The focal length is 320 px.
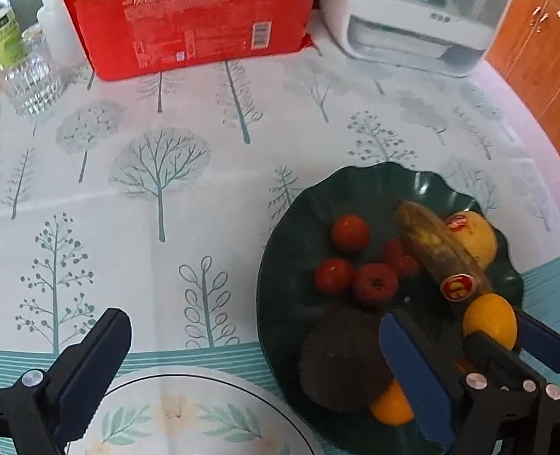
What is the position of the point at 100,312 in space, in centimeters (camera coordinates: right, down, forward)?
(-13.7, 6.6, 21.1)

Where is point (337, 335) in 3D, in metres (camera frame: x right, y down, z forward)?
(0.033, 0.060, 0.170)

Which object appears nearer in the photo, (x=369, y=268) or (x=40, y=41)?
(x=369, y=268)

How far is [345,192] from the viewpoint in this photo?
0.260 meters

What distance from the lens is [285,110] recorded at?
0.326 meters

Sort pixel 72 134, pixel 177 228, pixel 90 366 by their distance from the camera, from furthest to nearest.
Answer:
pixel 72 134
pixel 177 228
pixel 90 366

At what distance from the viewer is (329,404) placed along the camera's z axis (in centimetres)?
16.2

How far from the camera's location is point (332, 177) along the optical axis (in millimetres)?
257

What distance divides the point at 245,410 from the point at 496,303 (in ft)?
0.565

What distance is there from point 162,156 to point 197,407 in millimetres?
222

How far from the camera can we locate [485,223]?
0.736ft

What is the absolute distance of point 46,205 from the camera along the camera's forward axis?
24.5 cm

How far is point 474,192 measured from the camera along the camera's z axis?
0.305 meters

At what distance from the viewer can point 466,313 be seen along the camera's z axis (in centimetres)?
14.6

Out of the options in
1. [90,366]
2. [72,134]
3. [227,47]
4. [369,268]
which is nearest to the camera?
[90,366]

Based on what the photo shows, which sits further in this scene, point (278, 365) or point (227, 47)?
point (227, 47)

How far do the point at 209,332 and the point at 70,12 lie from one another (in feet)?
1.162

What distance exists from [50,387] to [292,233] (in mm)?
193

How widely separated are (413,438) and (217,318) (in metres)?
0.173

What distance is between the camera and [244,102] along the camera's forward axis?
0.327m

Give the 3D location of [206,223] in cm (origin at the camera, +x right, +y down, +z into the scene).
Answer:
(-6.0, -0.3, 25.6)

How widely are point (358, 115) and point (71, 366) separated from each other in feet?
1.135

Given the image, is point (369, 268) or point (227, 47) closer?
point (369, 268)
